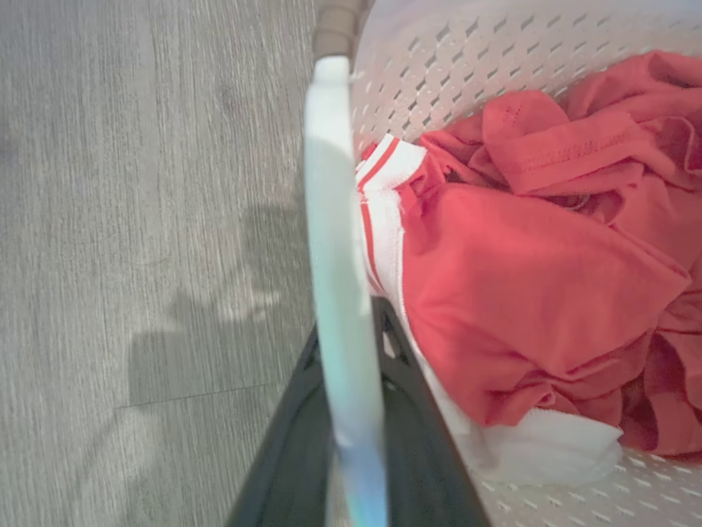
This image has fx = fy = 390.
Can you tell how far the point at column 298, row 246 is from the camera?
[A] 5.0 inches [B] 10.0 inches [C] 2.5 inches
B
Which of the point at column 455, row 79 and the point at column 207, row 141 is at the front, depth-wise?
[A] the point at column 207, row 141 [B] the point at column 455, row 79
B
Camera-wise, the point at column 653, row 108 or the point at column 260, row 130, which is closer?
[A] the point at column 260, row 130 [B] the point at column 653, row 108
B
depth of the point at column 2, row 206
[A] 16.9 inches [B] 5.2 inches [C] 9.4 inches
C
Are the camera and the point at column 105, row 467 separated by more than 6 inches?
[A] No [B] Yes
B
